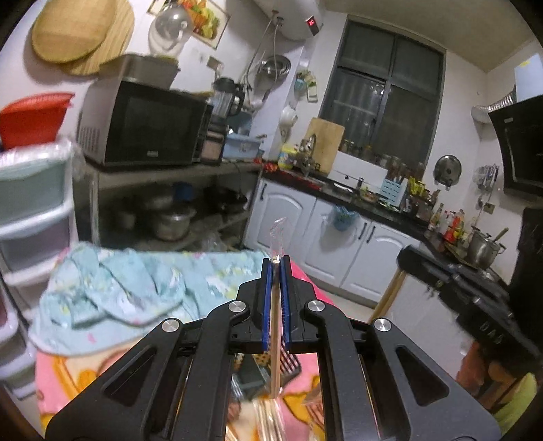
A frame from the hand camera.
(1) What depth would a depth sensor at the camera report for pixel (363, 143), in metres?
Solution: 1.8
(2) What depth would a depth sensor at the camera report for pixel (116, 324), in metres?
Solution: 0.3
(3) How far does the camera sit from pixel (385, 160), in metres?
Solution: 1.7
(4) Next, the distance between pixel (254, 336) and pixel (401, 245). In metres, please.
Solution: 1.5
